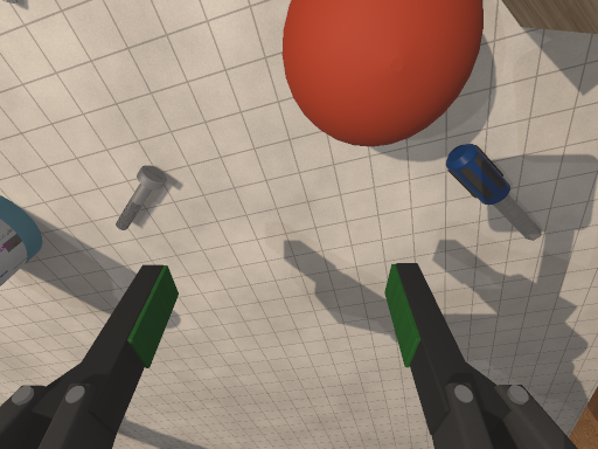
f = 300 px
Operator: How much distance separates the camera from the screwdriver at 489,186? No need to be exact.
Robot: The camera is 0.17 metres from the screwdriver at 489,186.
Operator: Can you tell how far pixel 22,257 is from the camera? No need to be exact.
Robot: 0.21 metres, roughly.
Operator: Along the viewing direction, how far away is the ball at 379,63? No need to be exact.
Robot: Roughly 0.09 metres from the viewpoint.
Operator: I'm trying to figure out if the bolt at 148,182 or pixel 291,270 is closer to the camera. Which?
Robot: The bolt at 148,182 is closer to the camera.
